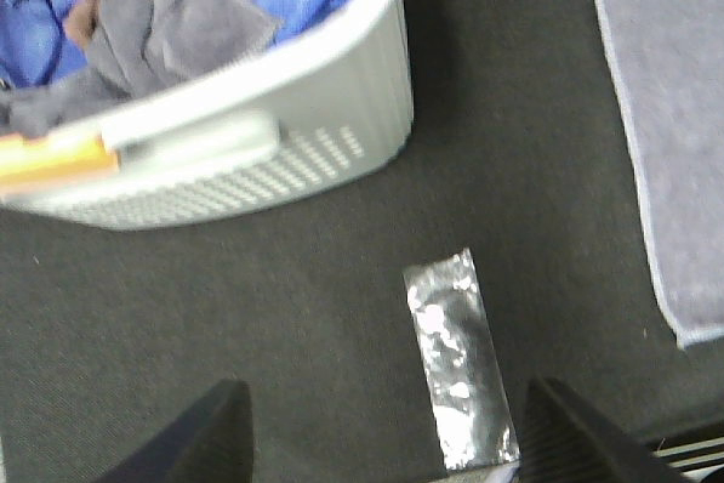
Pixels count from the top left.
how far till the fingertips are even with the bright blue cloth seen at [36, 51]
11.4 inches
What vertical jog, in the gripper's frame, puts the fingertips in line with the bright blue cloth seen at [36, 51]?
2.5 inches up
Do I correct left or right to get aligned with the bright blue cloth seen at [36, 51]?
left
